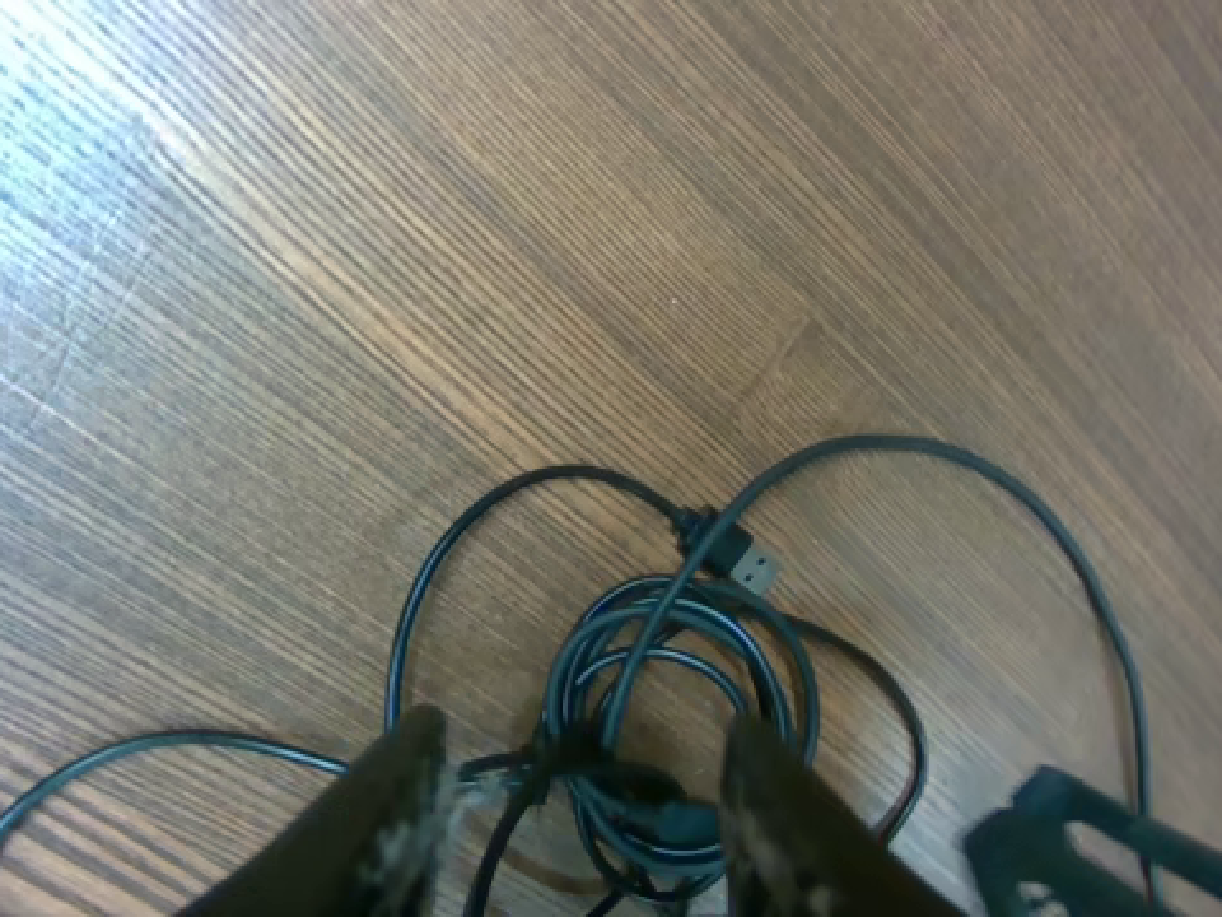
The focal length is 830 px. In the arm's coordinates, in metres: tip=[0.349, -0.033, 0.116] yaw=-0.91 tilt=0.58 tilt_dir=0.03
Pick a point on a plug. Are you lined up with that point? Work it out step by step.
Plug: pixel (742, 564)
Where the gripper would land: (411, 589)
Gap right in the picture: about 0.098 m
Gap up in the picture: about 0.004 m
Picture right, in the arm's axes = (cos(yaw), sin(yaw)) = (cos(-0.91), sin(-0.91)) = (0.614, -0.790)
Picture up, in the arm's axes = (-sin(yaw), cos(yaw)) = (0.790, 0.614)
Move = gap right * picture right + gap up * picture up = 0.098 * (0.614, -0.790) + 0.004 * (0.790, 0.614) = (0.063, -0.075) m
New position = tip + move = (0.349, -0.033) + (0.063, -0.075) = (0.412, -0.108) m
Length of the move = sqrt(0.063^2 + (-0.075)^2) = 0.098 m
Lined up (within 0.02 m)? 0.098 >= 0.02, so no
